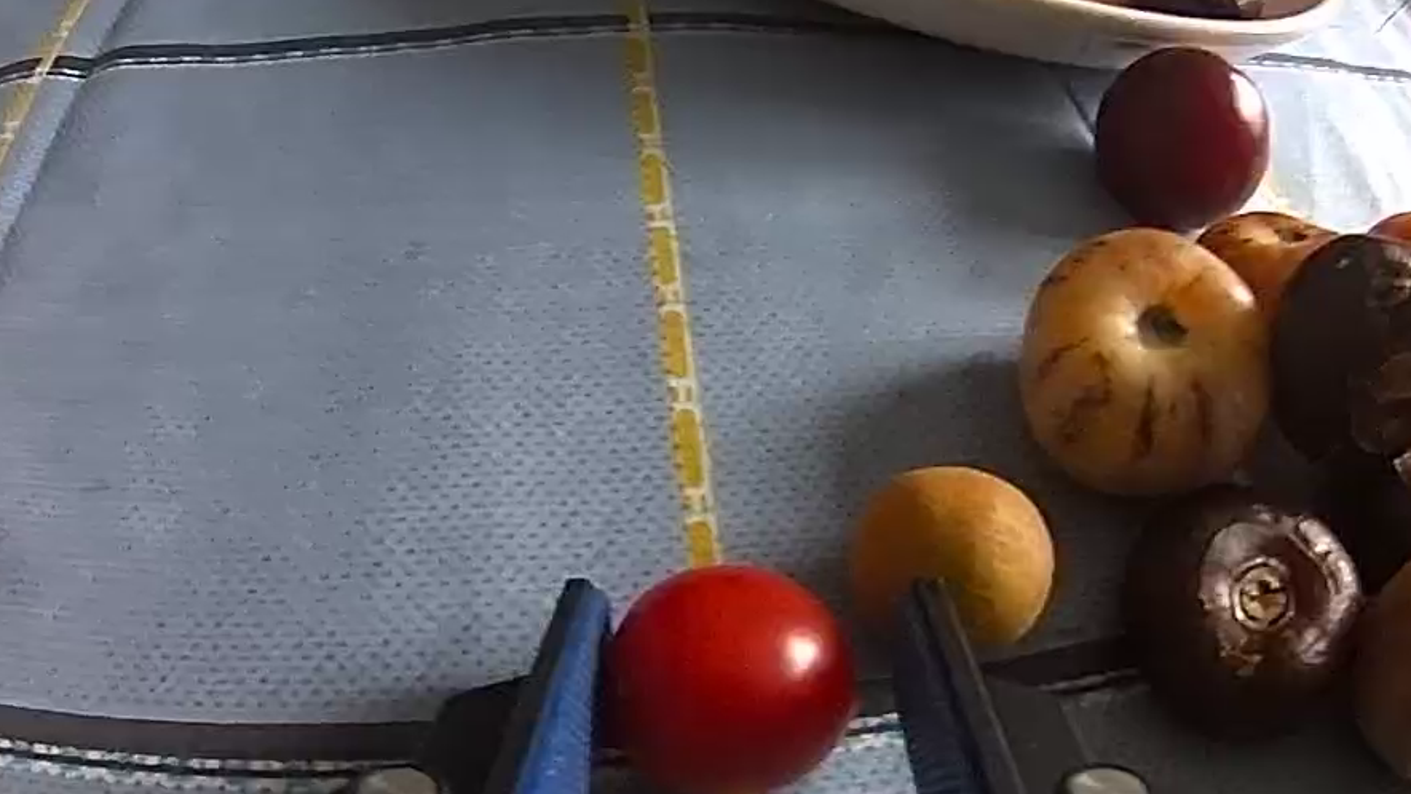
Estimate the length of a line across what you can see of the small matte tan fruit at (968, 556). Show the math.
Real size ≈ 2.9 cm
Edge pixels: (854, 526), (1053, 579)
Size in pixels = sqrt((1053 - 854)^2 + (579 - 526)^2) = 206 px
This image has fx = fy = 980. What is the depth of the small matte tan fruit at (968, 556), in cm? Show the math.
Depth = focal length * real size / size in pixels = 980 * 2.9 / 206 = 13.8 cm
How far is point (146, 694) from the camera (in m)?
0.120
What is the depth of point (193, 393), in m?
0.151
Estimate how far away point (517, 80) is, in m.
0.209
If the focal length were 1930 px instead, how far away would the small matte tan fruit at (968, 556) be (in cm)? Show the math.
Depth = focal length * real size / size in pixels = 1930 * 2.9 / 206 = 27.2 cm
